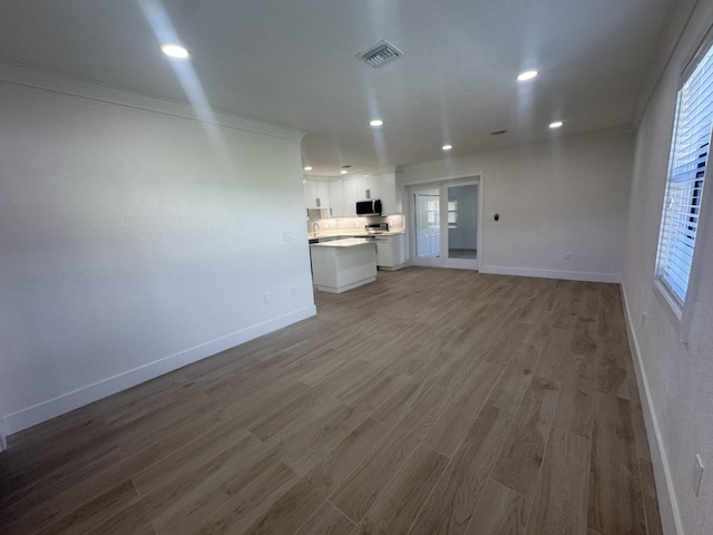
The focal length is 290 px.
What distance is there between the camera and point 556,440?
1.71 m

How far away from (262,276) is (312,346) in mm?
1077

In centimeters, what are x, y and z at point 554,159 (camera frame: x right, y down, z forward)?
(353, -192, 514)

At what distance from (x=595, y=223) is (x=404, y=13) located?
503 centimetres

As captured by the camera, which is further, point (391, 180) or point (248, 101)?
point (391, 180)

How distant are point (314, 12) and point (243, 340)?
3073 mm

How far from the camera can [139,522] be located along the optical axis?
54.3 inches

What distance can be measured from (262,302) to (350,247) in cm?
224

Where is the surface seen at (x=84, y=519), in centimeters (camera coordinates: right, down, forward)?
(-134, 124, 142)

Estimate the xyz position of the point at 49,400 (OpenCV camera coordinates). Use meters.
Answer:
(-2.35, 1.02, 2.20)

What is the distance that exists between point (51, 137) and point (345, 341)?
2.99 m

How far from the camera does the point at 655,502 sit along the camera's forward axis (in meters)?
1.33

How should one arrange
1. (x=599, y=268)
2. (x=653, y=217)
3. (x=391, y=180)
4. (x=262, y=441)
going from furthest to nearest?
(x=391, y=180), (x=599, y=268), (x=653, y=217), (x=262, y=441)

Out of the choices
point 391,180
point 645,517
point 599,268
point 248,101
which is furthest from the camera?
point 391,180

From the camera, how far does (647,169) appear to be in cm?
277

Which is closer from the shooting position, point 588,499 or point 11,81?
point 588,499

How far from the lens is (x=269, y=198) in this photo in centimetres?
353

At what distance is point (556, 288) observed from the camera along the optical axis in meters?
4.80

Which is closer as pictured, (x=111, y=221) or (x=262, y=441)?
(x=262, y=441)

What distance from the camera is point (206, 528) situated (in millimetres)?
1327

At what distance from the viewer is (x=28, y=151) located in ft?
6.73

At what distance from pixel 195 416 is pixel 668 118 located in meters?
3.99

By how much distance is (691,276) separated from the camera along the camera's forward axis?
3.85 ft
